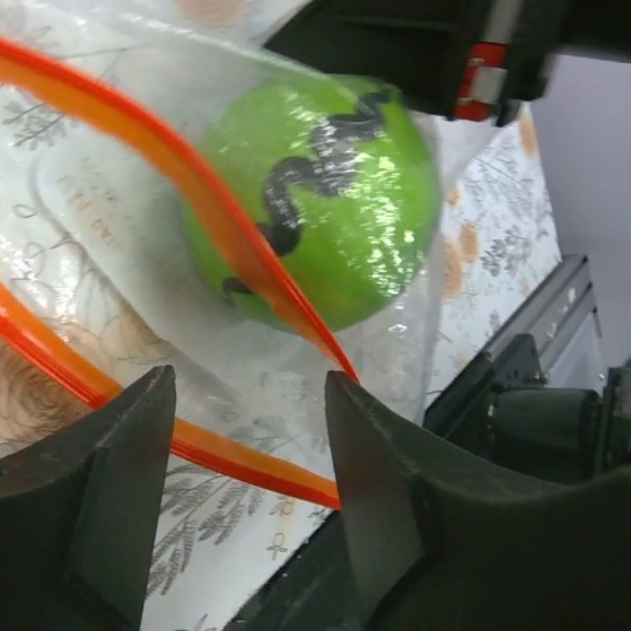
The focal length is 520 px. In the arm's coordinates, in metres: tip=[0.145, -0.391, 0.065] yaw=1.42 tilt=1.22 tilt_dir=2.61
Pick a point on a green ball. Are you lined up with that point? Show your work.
Green ball: at (326, 161)
Going straight down, the gripper lands at: (162, 387)
Error right in the image ≈ 0.003 m
Error up in the image ≈ 0.060 m
Image right, in the arm's axes = (cos(yaw), sin(yaw)) = (cos(1.42), sin(1.42)) = (0.150, 0.989)
Image up, in the arm's axes = (-sin(yaw), cos(yaw)) = (-0.989, 0.150)
Move = error right × image right + error up × image up = 0.003 × (0.150, 0.989) + 0.060 × (-0.989, 0.150) = (-0.059, 0.012) m
Goal = tip + move = (0.145, -0.391) + (-0.059, 0.012) = (0.086, -0.379) m
Distance to move = √((-0.059)² + 0.012²) = 0.060 m
Lined up (within 0.02 m)? 0.060 ≥ 0.02, so no
